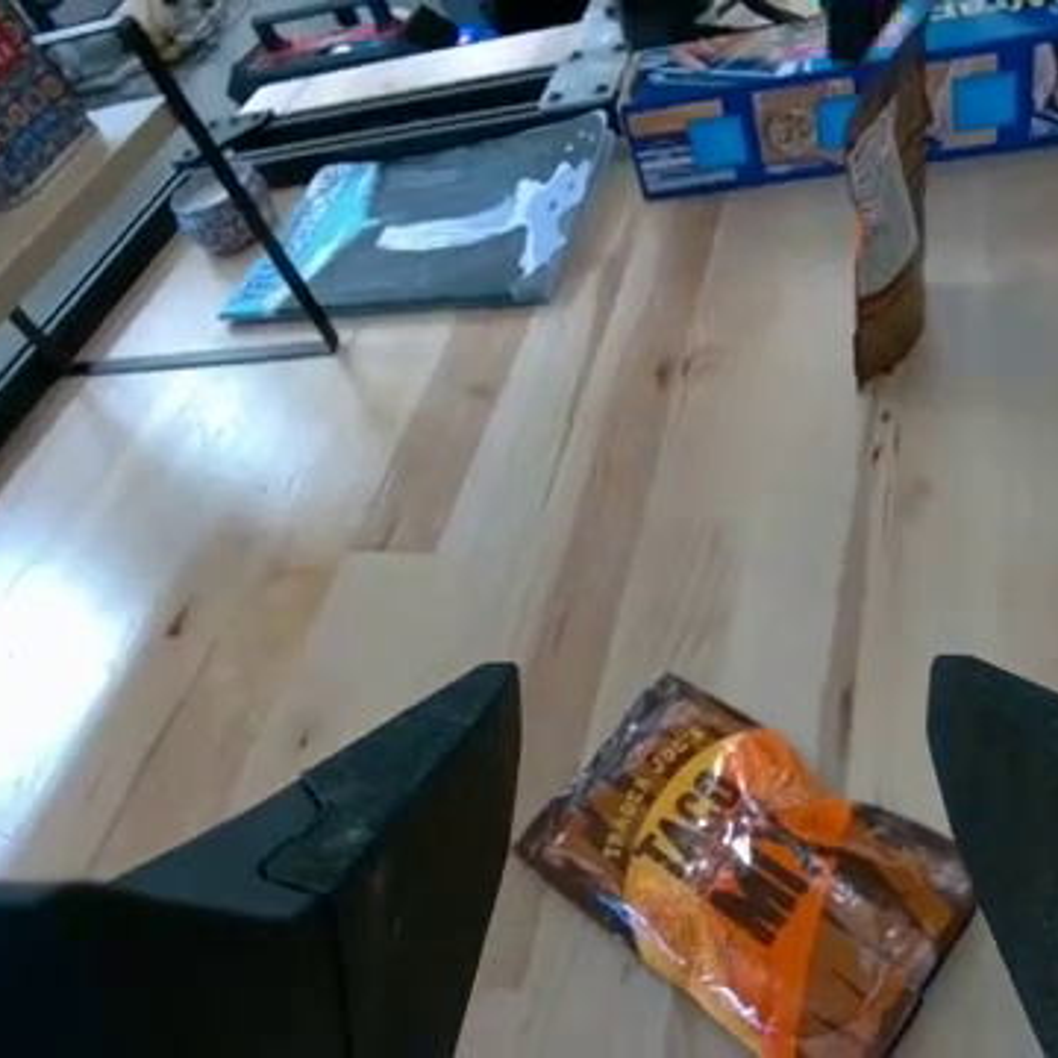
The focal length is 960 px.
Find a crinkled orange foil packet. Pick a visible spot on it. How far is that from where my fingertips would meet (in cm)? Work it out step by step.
Where the fingertips would meet: pixel (714, 703), depth ~ 11.0 cm
Crinkled orange foil packet: pixel (753, 903), depth ~ 25.7 cm
Forward = object depth - fingertip depth = 25.7 - 11.0 = 14.7 cm
Right of the fingertips ~ 2.4 cm
Down from the fingertips ~ 8.0 cm
Straight-line distance = sqrt(forward**2 + right**2 + down**2) = sqrt(14.7**2 + 2.4**2 + 8.0**2) = 16.9 cm
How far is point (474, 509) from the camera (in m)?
0.410
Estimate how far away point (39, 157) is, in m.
0.384
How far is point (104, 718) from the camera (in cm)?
38.9
